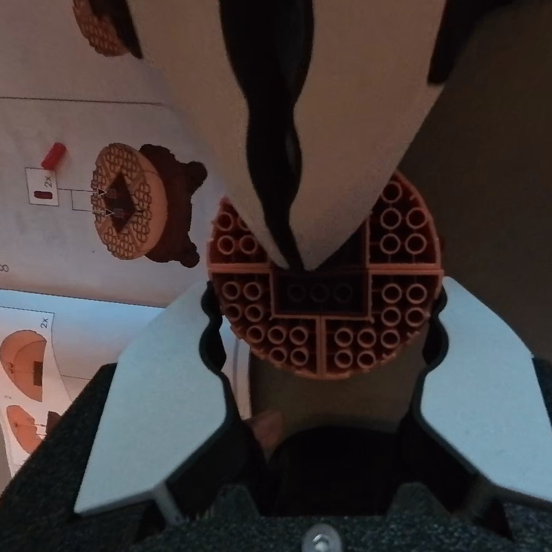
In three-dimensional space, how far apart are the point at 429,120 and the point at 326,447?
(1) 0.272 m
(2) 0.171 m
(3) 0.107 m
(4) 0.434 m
2
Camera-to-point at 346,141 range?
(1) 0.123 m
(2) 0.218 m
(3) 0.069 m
3
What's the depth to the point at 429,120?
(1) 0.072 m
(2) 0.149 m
2
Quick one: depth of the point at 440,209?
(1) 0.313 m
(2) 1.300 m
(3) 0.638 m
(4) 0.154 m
4
